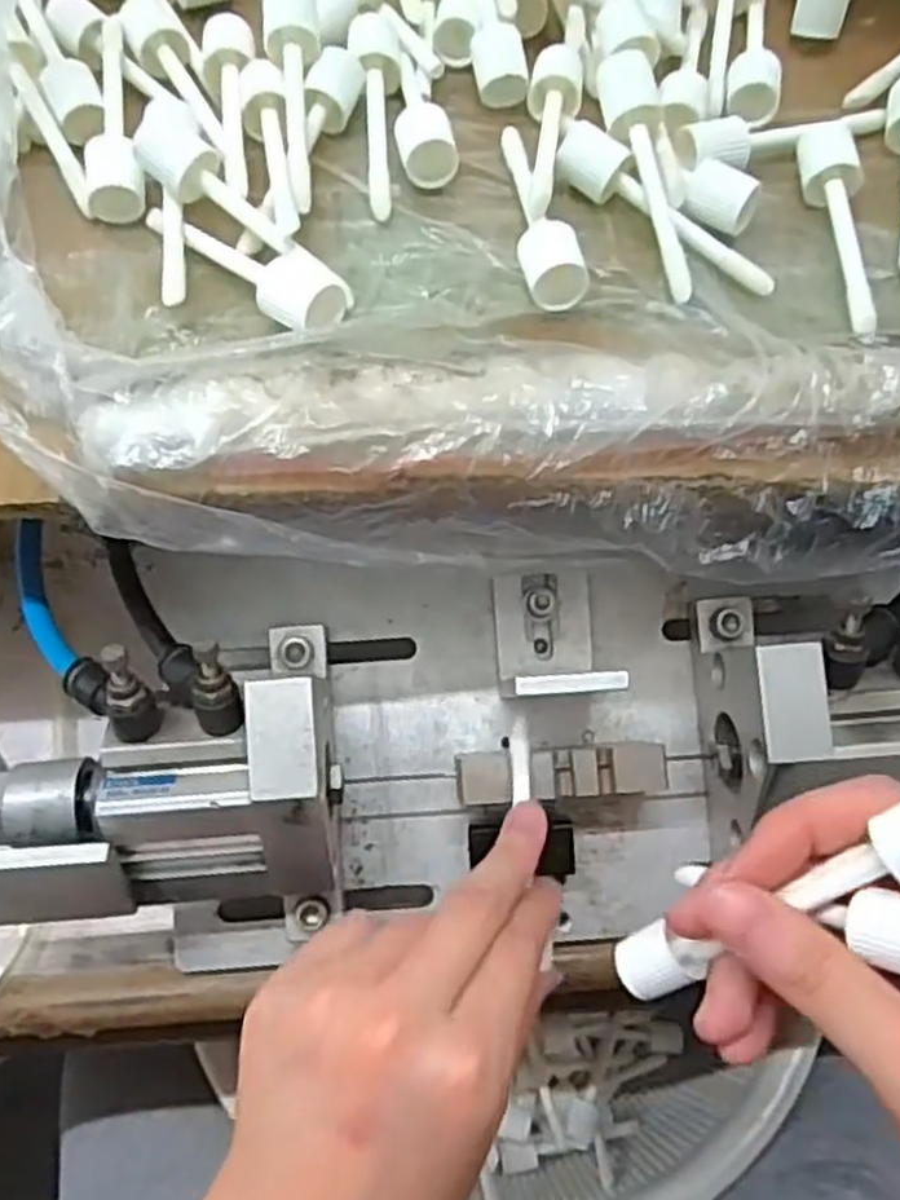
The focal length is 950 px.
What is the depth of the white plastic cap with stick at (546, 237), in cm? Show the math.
Edges: (503, 129), (568, 309)
Real size ~ 6.1 cm
Size in the image = sqrt((568 - 503)**2 + (309 - 129)**2) = 191 px
Distance from the camera = focal length * real size / size in the image = 950 * 6.1 / 191 = 30.3 cm
